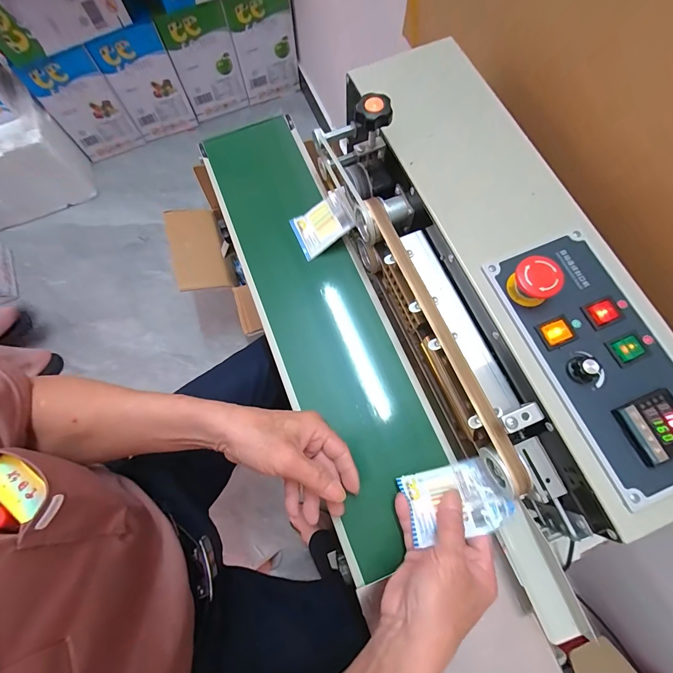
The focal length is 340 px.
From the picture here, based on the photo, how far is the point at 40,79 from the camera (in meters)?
1.02

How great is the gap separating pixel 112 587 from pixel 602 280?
48.5 centimetres

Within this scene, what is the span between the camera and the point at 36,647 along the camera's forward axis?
0.621ft

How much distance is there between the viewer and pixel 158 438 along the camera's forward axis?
33.4cm

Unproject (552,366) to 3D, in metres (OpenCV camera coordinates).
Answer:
(0.190, 0.026, 0.300)

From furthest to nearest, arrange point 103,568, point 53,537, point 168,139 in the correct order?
point 168,139
point 103,568
point 53,537

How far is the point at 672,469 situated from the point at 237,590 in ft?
1.79

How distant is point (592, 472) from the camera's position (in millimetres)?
279

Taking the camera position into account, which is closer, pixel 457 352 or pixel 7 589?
pixel 7 589

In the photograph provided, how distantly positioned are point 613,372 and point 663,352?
0.162ft

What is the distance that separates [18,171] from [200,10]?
0.75 meters

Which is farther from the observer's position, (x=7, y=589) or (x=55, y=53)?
(x=55, y=53)

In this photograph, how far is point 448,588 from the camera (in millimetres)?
267

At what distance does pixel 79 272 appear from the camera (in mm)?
1218

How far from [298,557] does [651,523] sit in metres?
0.86

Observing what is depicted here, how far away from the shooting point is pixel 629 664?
62.1cm

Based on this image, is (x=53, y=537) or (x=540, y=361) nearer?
(x=53, y=537)

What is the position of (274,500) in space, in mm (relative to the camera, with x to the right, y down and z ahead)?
(-172, 450, 939)

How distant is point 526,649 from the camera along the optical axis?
339mm

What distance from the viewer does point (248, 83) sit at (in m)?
1.27

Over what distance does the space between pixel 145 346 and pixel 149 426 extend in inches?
35.97

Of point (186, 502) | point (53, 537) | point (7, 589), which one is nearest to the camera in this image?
point (7, 589)

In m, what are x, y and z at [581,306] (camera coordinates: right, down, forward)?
(0.223, -0.028, 0.312)
